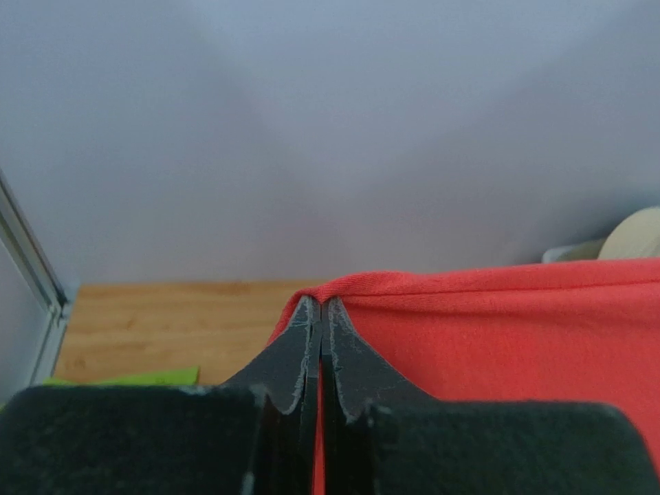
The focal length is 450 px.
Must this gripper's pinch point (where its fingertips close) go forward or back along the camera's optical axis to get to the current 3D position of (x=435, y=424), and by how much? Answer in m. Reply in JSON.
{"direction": "back", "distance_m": 0.117}

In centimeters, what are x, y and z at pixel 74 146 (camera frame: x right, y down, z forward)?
(-32.8, -12.9, 56.5)

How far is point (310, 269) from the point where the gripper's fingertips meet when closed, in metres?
0.661

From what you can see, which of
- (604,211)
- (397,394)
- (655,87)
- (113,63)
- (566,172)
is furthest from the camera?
(604,211)

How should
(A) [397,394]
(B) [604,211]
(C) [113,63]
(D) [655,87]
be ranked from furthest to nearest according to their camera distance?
(B) [604,211]
(D) [655,87]
(C) [113,63]
(A) [397,394]

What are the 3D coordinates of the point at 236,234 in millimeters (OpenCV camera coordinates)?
(-152, -21, 718)

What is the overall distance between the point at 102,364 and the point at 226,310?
20.4cm

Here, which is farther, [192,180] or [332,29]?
[192,180]

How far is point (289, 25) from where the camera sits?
48.8 centimetres

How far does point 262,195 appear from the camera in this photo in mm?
667

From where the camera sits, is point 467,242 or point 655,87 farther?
point 467,242

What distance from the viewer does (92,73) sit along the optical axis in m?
0.497

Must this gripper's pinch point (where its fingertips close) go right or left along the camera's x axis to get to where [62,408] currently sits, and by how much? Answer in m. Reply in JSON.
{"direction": "left", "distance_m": 0.017}

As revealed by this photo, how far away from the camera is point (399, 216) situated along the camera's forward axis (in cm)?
73.7

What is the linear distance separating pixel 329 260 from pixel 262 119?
307 mm

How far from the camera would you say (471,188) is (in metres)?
0.709

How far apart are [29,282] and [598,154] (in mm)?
910

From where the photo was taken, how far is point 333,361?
9.0 centimetres

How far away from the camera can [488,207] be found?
74.7 cm

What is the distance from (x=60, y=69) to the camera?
0.490 m

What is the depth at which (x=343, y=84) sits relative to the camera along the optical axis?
1.799ft

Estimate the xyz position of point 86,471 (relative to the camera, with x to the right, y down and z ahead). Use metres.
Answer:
(-0.016, 0.015, 0.029)

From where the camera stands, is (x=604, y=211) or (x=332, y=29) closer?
(x=332, y=29)

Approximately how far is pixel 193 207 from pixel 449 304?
0.563 m

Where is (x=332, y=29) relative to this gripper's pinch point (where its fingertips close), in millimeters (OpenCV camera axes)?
(5, -263, 348)

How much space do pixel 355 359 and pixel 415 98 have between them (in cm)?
54.1

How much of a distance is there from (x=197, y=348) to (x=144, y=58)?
42.8 cm
